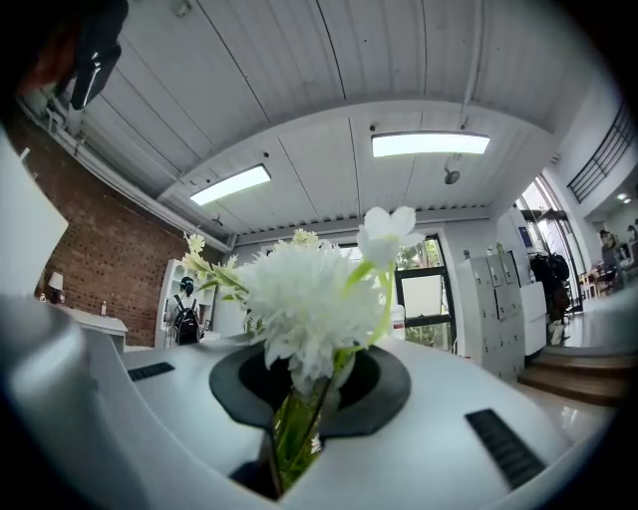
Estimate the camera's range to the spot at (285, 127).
1.07 m
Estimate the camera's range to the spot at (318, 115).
0.97 m
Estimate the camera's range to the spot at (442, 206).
2.16 m
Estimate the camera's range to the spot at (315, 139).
1.36 m
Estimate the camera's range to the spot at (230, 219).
2.74 m
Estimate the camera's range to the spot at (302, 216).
2.68 m
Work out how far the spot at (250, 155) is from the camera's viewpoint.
1.50 m
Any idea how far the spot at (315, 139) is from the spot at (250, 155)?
0.77 m
